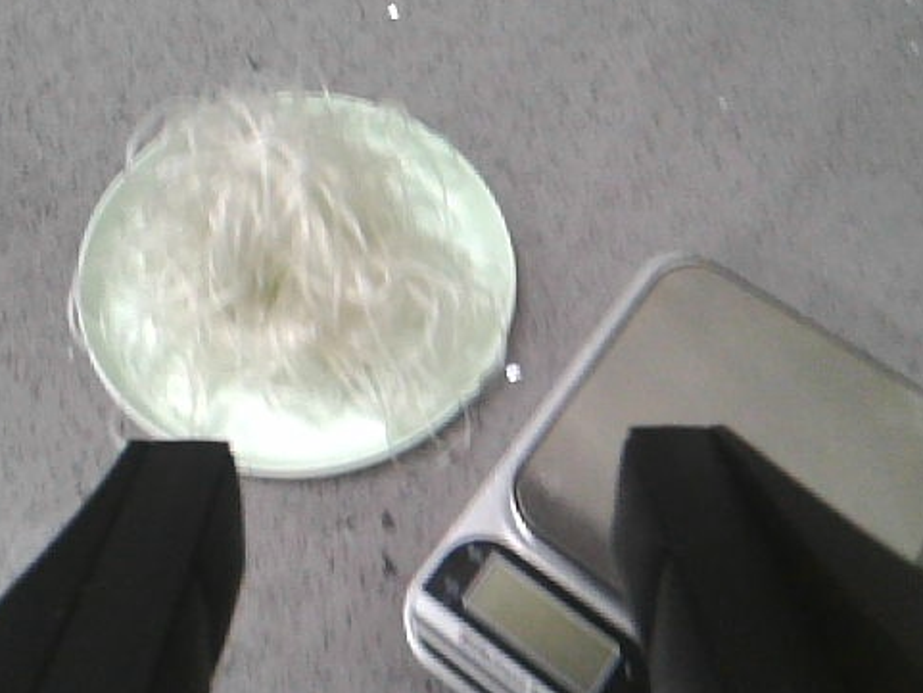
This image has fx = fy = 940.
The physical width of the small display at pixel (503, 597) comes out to 2 cm.
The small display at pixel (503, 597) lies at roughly 34 cm from the camera.
